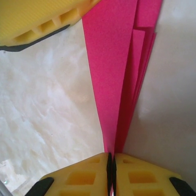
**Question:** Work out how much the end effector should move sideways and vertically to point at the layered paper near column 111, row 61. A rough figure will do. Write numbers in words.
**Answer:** one millimetre to the left / fifty-four millimetres up

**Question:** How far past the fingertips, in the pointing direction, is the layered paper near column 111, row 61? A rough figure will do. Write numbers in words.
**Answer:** fourteen millimetres

